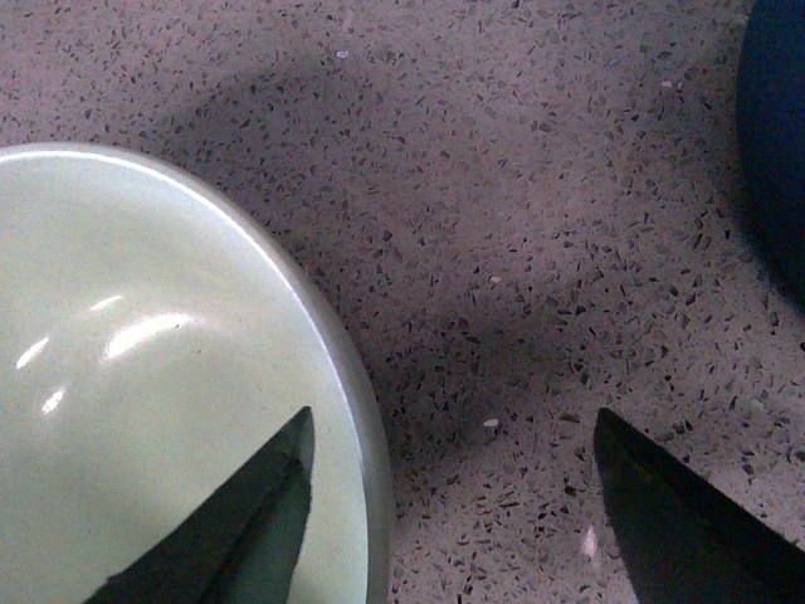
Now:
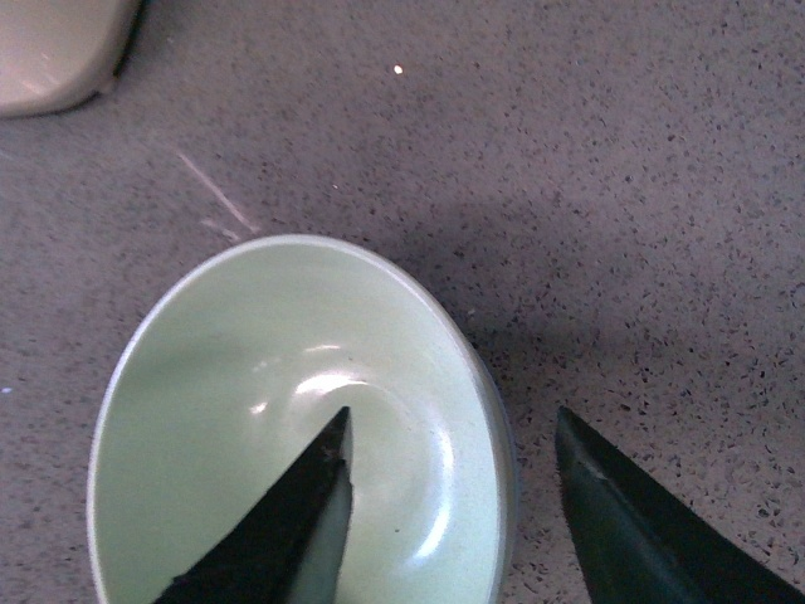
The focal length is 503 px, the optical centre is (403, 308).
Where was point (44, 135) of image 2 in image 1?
out of view
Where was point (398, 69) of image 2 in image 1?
out of view
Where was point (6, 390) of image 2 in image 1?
out of view
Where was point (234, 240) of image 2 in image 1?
out of view
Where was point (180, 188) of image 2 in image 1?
out of view
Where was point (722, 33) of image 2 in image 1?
out of view
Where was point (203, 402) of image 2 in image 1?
out of view
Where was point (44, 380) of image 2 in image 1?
out of view
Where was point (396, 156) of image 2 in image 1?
out of view
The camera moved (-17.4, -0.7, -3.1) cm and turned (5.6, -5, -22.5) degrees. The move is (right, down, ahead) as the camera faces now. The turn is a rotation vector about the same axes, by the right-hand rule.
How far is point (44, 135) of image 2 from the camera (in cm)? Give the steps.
In image 1: out of view, so can't triangulate
Estimated depth ≈ 29.2 cm
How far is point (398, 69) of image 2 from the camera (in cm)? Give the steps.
In image 1: out of view, so can't triangulate
Estimated depth ≈ 24.6 cm
